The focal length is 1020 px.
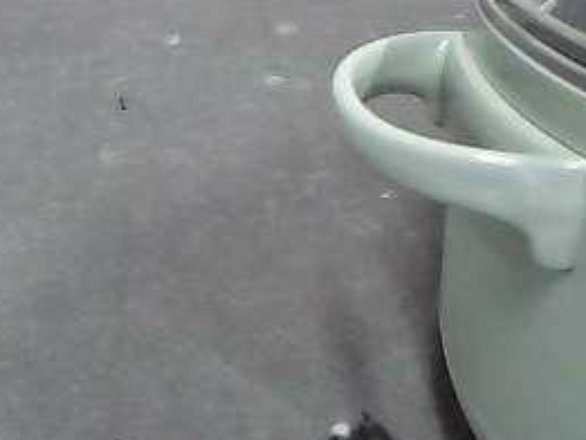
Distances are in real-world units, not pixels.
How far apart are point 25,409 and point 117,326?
4.7cm

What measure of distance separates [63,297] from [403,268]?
0.124 m

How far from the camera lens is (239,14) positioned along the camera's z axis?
0.622m

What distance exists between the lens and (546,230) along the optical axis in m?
0.197

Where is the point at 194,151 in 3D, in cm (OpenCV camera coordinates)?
(-4.5, -3.1, 47.1)

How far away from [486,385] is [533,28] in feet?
0.298

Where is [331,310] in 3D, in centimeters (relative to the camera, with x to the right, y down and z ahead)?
(1.4, 3.2, 36.0)

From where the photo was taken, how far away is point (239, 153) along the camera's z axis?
46.6 cm

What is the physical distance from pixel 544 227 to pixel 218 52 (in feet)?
1.299

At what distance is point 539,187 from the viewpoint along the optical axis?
19.5 cm

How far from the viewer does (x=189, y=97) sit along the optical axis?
20.58 inches

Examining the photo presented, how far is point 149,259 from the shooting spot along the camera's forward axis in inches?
15.59

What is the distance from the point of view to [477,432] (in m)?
0.262

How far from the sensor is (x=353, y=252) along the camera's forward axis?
0.390m

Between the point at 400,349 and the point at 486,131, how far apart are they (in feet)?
0.448

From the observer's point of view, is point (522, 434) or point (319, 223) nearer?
point (522, 434)

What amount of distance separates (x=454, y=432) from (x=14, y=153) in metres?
0.265

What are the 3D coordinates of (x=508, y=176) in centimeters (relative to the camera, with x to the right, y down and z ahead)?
(4.2, -0.9, 19.7)

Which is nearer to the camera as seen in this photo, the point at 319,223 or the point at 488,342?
the point at 488,342

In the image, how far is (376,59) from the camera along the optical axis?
233mm
